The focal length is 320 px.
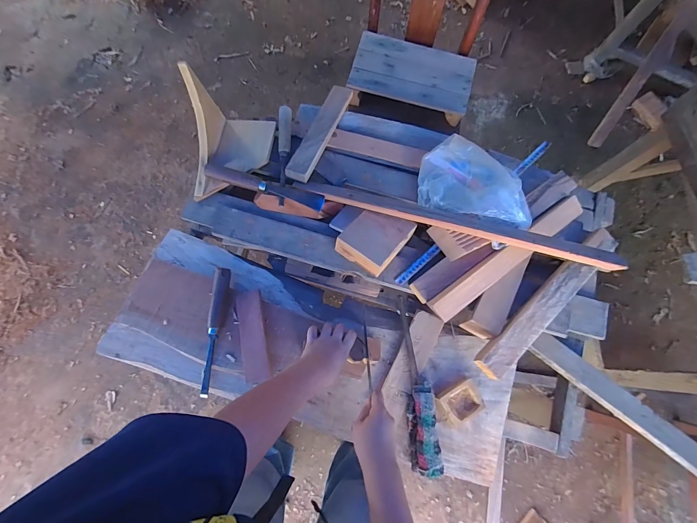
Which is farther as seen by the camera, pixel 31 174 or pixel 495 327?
pixel 31 174

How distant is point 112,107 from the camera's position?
165.9 centimetres

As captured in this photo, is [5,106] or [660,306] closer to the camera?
[660,306]

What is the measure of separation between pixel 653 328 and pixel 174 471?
6.272ft

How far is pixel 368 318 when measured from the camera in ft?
2.42

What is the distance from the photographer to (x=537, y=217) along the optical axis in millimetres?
731

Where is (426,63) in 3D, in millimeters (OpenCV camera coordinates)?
(246, -628, 1022)

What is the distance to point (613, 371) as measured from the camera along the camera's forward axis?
1.11m

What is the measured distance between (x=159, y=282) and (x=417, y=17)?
1.07 metres

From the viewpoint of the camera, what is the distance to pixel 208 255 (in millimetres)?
752

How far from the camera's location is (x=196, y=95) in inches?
26.03

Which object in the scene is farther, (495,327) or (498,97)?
(498,97)

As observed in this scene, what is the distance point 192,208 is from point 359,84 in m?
0.66

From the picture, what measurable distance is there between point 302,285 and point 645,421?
0.78 m

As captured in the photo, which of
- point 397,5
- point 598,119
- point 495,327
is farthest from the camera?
point 397,5

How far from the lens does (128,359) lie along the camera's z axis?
2.247 ft

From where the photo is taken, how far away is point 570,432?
2.338 ft

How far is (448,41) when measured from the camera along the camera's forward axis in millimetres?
1878

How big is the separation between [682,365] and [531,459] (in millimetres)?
725

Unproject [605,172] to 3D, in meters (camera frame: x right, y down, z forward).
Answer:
(1.006, -0.350, 1.263)

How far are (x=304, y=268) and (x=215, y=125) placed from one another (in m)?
0.38

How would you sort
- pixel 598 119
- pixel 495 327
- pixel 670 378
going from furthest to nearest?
pixel 598 119, pixel 670 378, pixel 495 327

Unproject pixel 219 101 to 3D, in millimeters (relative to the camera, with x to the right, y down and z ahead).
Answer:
(-641, -795, 1606)
